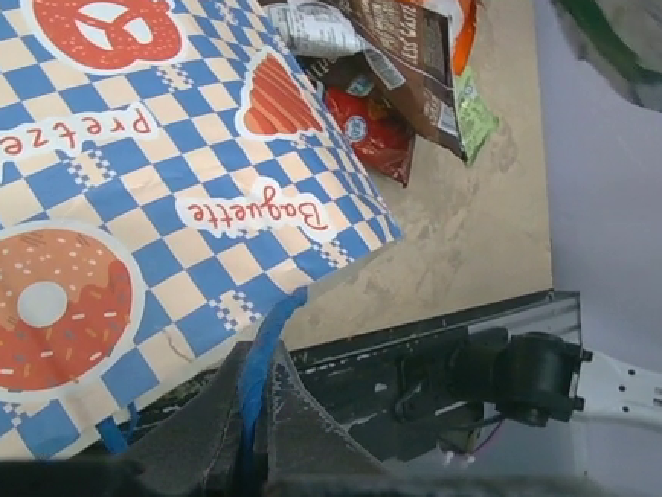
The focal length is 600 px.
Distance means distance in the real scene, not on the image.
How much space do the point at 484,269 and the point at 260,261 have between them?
1.980 feet

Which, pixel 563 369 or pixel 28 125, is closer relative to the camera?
pixel 28 125

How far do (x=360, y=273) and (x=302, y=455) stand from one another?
527mm

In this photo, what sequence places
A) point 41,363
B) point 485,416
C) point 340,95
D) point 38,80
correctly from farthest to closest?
1. point 485,416
2. point 340,95
3. point 38,80
4. point 41,363

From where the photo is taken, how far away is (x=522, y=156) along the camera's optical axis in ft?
2.664

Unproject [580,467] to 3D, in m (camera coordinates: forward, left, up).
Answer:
(0.880, -0.362, -0.318)

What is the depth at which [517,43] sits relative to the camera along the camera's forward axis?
0.813m

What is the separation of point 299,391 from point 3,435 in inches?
3.26

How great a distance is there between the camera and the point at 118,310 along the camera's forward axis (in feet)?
0.514

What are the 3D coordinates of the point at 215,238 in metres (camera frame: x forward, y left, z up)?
(0.179, 0.035, 0.003)

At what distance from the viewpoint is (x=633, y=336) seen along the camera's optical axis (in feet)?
2.719

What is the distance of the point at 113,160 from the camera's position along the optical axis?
0.566 ft

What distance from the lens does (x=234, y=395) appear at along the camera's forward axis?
0.336 ft

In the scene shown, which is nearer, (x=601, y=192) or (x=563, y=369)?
(x=563, y=369)

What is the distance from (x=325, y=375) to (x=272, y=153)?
0.386 meters

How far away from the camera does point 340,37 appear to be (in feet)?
1.525

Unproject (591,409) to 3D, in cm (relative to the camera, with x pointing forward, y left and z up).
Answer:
(56.4, -24.1, -15.0)

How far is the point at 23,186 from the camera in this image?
0.155 m

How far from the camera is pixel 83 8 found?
0.625 feet

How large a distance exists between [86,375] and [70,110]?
0.079 m

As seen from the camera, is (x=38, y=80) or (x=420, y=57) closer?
(x=38, y=80)

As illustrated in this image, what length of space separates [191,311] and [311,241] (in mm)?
52

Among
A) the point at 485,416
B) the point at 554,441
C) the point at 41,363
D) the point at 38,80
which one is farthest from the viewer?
the point at 554,441
